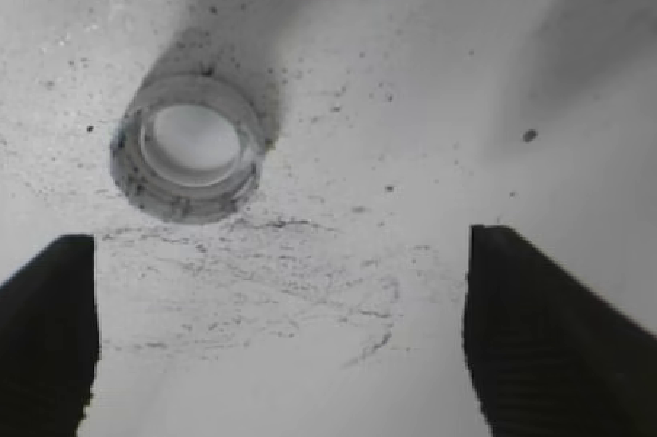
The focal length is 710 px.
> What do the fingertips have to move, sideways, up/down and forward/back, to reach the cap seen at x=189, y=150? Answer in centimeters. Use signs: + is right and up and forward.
[-1.9, 1.0, 3.4]
